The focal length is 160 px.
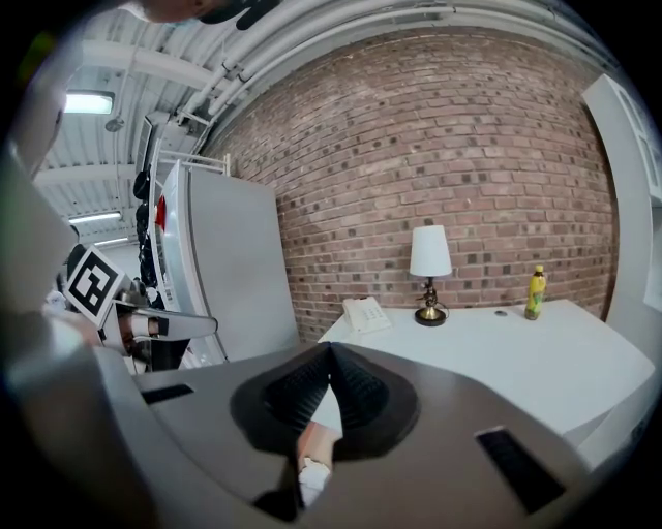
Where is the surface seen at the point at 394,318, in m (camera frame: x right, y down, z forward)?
(0.269, 0.237, 0.641)

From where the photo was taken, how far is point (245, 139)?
1004mm

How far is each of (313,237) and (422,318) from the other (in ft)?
2.222

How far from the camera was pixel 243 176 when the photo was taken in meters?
1.062

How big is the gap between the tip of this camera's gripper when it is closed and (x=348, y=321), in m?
0.563

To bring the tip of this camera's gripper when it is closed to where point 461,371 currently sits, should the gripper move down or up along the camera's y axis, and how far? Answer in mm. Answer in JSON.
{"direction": "down", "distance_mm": 228}

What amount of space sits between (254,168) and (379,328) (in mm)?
1313

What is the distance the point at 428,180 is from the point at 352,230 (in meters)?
0.430

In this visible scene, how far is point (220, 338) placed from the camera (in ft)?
1.747

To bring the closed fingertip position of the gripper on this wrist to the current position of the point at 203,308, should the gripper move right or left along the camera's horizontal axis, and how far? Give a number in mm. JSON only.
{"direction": "left", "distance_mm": 488}

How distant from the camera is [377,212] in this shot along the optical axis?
0.701 m

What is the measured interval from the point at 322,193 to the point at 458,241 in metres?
0.710

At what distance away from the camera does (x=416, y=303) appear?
0.693 m

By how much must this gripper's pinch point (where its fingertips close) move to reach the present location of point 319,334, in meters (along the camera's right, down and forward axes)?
(-0.090, 0.414, 0.888)

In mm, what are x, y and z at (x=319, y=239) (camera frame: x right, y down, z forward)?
(-81, -145, 862)

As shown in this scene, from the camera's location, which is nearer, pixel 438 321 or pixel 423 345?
pixel 423 345

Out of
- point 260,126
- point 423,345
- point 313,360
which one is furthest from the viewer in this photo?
point 260,126

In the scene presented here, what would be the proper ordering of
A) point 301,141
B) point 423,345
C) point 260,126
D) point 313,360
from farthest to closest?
1. point 260,126
2. point 301,141
3. point 423,345
4. point 313,360

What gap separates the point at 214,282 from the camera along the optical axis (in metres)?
0.538

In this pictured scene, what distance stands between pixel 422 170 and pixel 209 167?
1.464 meters

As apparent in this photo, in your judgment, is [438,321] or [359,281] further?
[359,281]

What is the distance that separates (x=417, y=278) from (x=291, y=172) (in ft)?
3.061

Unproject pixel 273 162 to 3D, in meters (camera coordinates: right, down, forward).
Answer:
(-0.408, -0.698, 0.911)

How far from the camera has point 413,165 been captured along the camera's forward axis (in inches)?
23.12

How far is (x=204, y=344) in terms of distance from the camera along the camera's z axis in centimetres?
49.1

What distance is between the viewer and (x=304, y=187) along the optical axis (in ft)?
2.761

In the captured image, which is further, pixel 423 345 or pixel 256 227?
pixel 256 227
